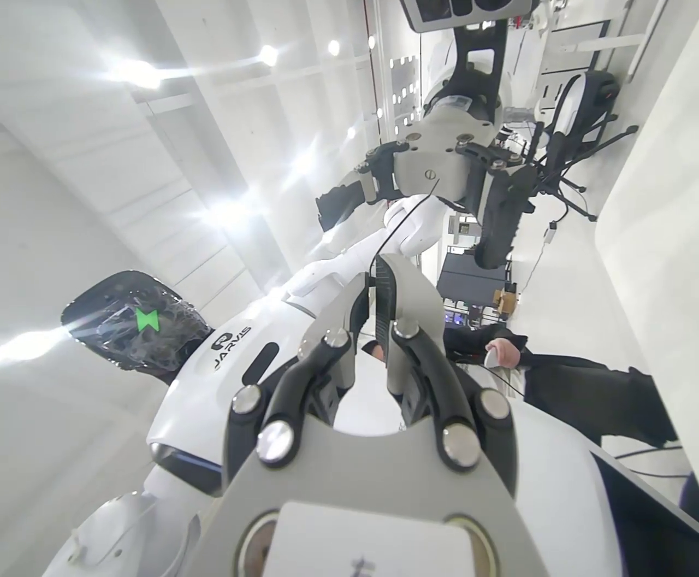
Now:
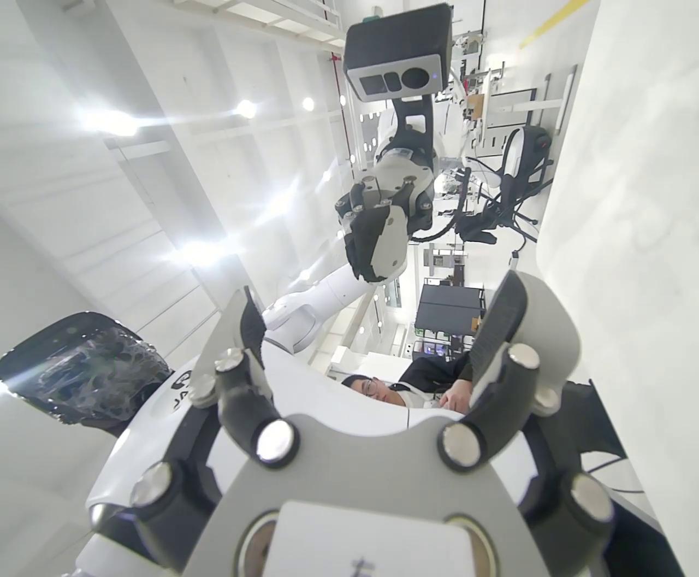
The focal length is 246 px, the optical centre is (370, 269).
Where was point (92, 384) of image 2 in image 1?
[141, 337]
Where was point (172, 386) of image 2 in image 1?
[212, 346]
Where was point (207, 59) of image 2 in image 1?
out of view
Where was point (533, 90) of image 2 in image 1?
[605, 23]
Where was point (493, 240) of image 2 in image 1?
[531, 209]
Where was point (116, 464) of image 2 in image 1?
[167, 412]
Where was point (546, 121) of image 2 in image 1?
[617, 64]
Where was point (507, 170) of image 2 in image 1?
[558, 127]
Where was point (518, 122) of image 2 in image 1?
[580, 66]
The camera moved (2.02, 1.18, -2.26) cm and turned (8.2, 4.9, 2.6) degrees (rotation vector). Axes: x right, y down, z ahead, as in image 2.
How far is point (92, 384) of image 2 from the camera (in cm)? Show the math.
In image 1: (141, 337)
Lens distortion: small
Without the rotation = (141, 337) rotated by (-8.2, -4.9, -2.6) degrees = (87, 398)
Disparity in y = 398 - 384 = 14 px
Pixels from centre = 398 - 269 = 129 px
Depth = (focal length × move down - pixels from centre × move ahead) / disparity = (246 × 1.18 - 129 × (-2.26)) / 14 = (290.28 - (-291.54)) / 14 = 581.82 / 14 = 41.6 cm
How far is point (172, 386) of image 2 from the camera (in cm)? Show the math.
In image 1: (212, 346)
Lens distortion: small
Without the rotation = (212, 346) rotated by (-8.2, -4.9, -2.6) degrees = (174, 402)
Disparity in y = 402 - 386 = 16 px
Pixels from centre = 402 - 269 = 133 px
Depth = (focal length × move down - pixels from centre × move ahead) / disparity = (246 × 1.18 - 133 × (-2.26)) / 16 = (290.28 - (-300.58)) / 16 = 590.86 / 16 = 36.9 cm
